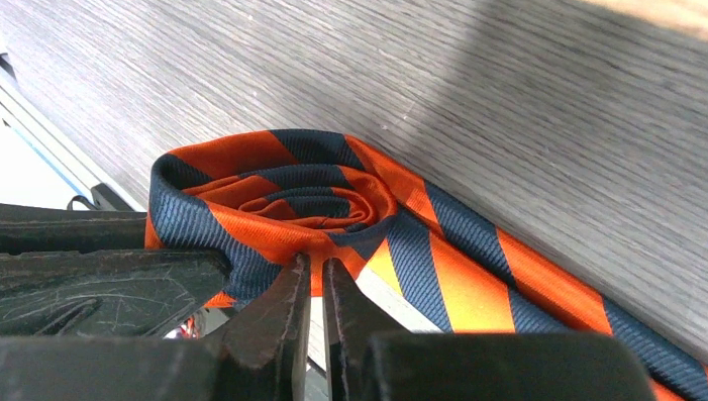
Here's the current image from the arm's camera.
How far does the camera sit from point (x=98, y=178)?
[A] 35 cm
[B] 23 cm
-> [A]
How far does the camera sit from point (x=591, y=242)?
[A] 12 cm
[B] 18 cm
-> [A]
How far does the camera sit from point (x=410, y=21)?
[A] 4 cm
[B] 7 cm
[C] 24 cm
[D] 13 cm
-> [D]
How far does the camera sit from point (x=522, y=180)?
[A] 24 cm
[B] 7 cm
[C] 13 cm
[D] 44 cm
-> [C]
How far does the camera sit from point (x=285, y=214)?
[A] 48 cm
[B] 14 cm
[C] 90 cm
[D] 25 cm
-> [B]
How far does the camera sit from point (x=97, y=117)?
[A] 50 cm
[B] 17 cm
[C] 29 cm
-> [C]
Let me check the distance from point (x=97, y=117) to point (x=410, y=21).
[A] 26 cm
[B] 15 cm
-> [A]
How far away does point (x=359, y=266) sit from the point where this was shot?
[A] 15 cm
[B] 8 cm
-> [A]
